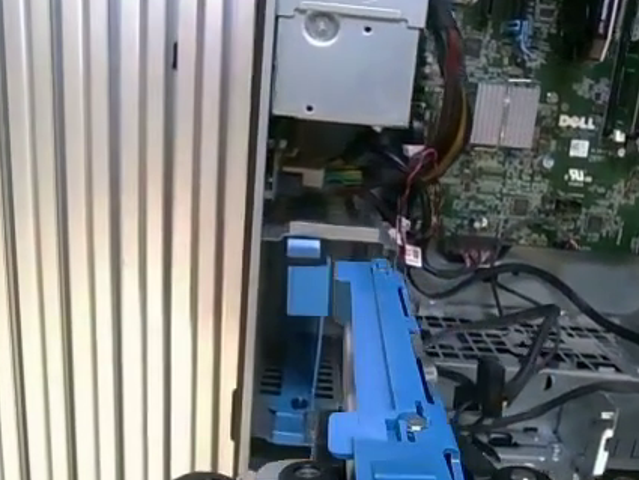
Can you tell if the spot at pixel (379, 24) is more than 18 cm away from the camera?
Yes
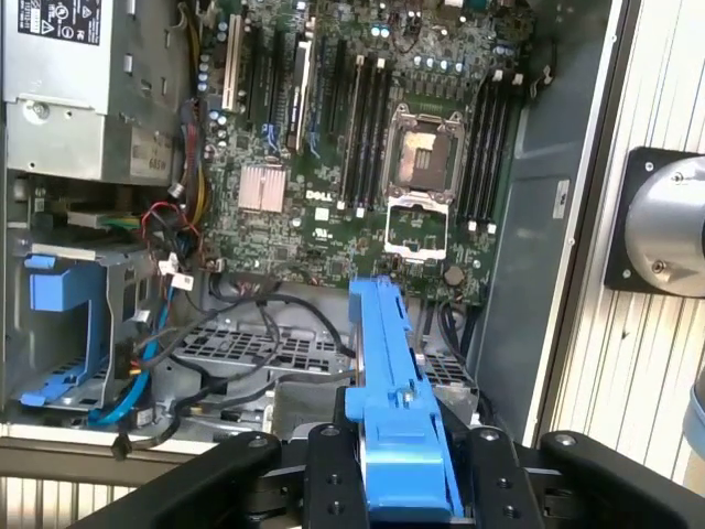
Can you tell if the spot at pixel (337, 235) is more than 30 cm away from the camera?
Yes
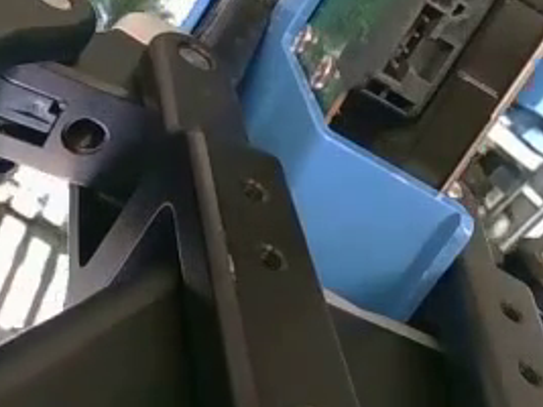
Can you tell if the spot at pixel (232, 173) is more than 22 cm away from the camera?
No
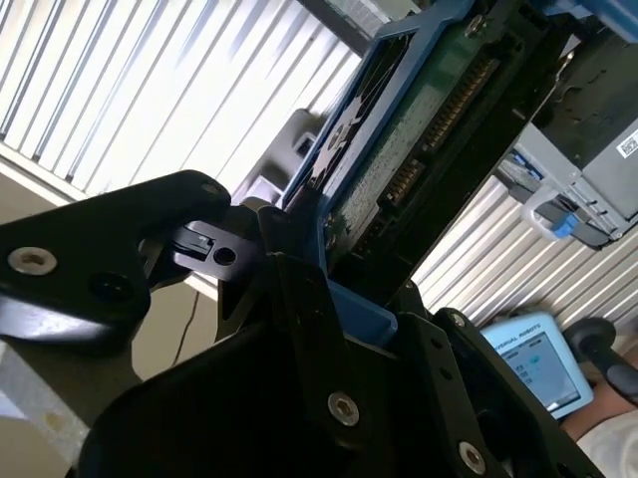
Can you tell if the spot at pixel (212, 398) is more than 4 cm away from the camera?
Yes
